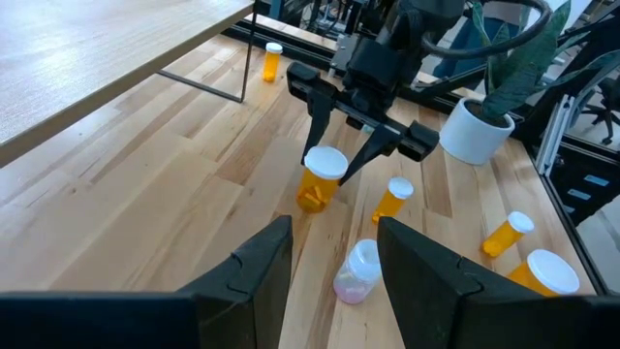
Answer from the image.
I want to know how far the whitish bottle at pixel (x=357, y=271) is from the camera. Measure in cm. 26.3 centimeters.
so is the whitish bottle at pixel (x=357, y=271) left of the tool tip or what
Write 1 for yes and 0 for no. 0
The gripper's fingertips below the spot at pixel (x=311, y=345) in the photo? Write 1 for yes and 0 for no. 0.
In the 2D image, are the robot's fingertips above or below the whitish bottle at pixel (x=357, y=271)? Above.
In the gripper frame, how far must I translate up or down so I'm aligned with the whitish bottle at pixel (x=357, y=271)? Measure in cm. Down 10.9 centimeters.
